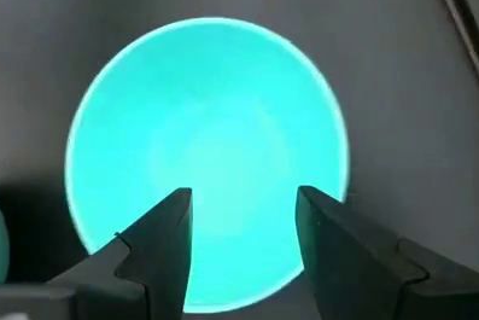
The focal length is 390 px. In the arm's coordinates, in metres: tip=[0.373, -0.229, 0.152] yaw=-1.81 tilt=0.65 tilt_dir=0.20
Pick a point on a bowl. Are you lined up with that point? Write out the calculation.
Bowl: pixel (206, 163)
Spot straight below the gripper: (295, 213)
Gap right in the picture: about -0.055 m
Gap up in the picture: about 0.033 m
Picture right, in the arm's axes = (cos(yaw), sin(yaw)) = (cos(-1.81), sin(-1.81)) = (-0.237, -0.972)
Picture up, in the arm's axes = (-sin(yaw), cos(yaw)) = (0.972, -0.237)
Move = gap right * picture right + gap up * picture up = -0.055 * (-0.237, -0.972) + 0.033 * (0.972, -0.237) = (0.045, 0.046) m
New position = tip + move = (0.373, -0.229) + (0.045, 0.046) = (0.418, -0.183) m
Length of the move = sqrt(0.045^2 + 0.046^2) = 0.064 m
Lined up (within 0.02 m)? 0.064 >= 0.02, so no
